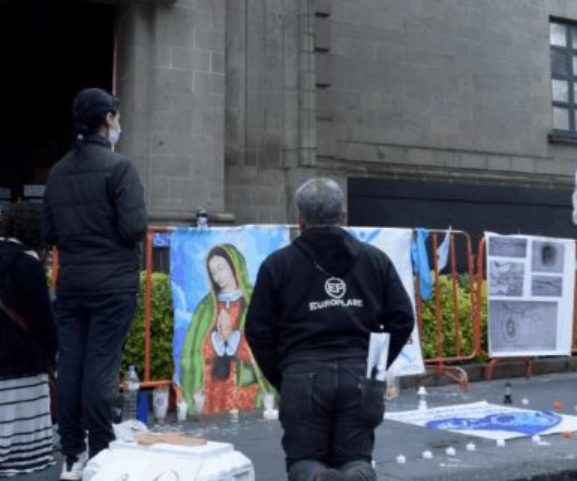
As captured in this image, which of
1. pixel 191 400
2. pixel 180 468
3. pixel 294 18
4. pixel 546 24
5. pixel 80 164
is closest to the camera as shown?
pixel 180 468

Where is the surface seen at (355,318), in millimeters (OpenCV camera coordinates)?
(339, 390, 4583)

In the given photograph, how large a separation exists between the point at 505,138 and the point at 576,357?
699 cm

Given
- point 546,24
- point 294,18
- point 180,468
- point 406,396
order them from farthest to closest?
point 546,24, point 294,18, point 406,396, point 180,468

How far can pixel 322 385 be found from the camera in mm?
4458

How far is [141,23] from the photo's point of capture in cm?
1212

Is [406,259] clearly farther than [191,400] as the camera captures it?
Yes

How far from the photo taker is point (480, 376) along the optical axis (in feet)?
33.0

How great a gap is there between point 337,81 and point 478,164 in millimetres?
3278

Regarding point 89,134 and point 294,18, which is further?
point 294,18

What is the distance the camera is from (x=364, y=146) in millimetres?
15436

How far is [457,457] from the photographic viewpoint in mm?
5893

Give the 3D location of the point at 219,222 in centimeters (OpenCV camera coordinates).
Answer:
(-95, -25, 1238)

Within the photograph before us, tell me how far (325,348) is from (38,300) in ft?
6.11

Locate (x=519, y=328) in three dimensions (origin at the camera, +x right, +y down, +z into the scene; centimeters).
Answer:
(254, 97, 1008)

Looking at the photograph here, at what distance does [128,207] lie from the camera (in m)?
5.02

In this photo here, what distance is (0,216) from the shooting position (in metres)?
5.64

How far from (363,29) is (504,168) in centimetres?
385

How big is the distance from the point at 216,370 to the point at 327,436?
3323mm

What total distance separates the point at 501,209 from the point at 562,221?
159cm

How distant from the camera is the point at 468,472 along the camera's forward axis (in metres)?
5.40

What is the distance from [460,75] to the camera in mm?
16646
